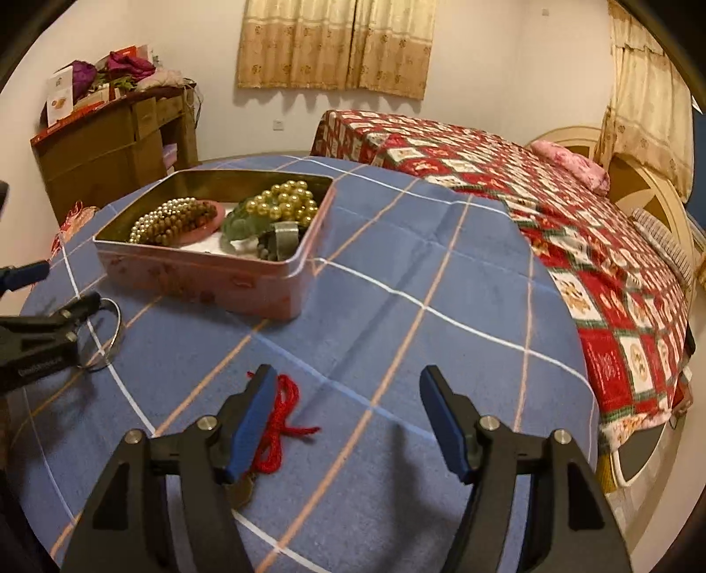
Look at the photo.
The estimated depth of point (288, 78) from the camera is 1.46 m.
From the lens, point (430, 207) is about 0.31 m away.
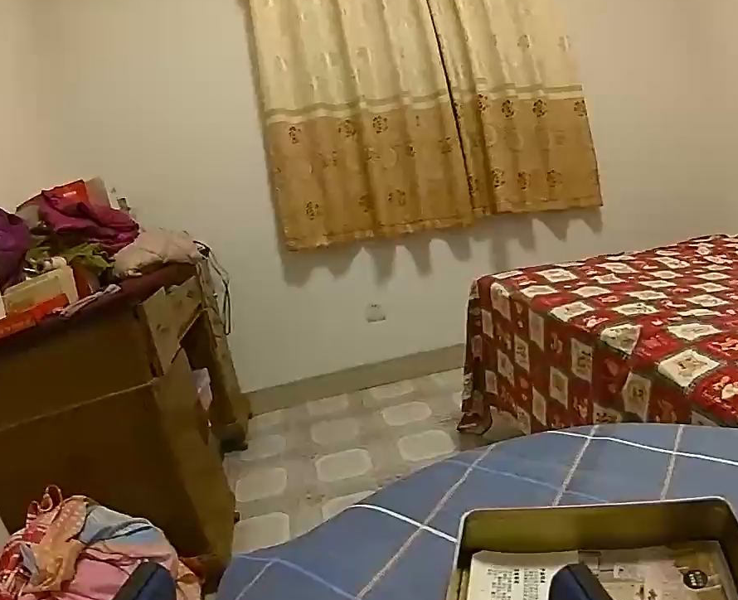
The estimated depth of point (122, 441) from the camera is 1.03 m.
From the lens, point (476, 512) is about 0.33 m away.
